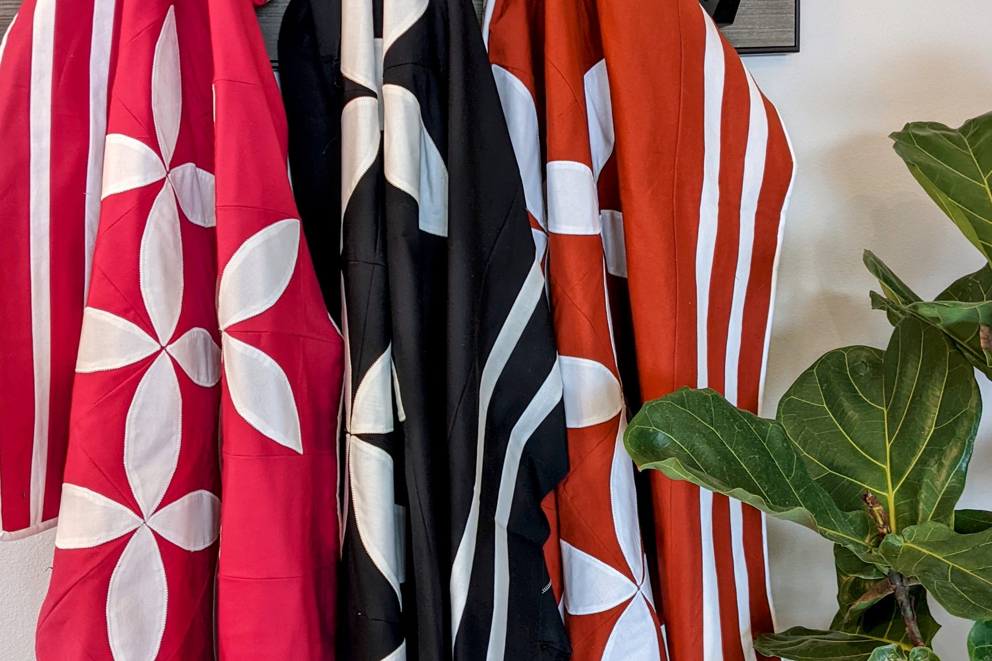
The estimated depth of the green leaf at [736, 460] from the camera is 81 cm.
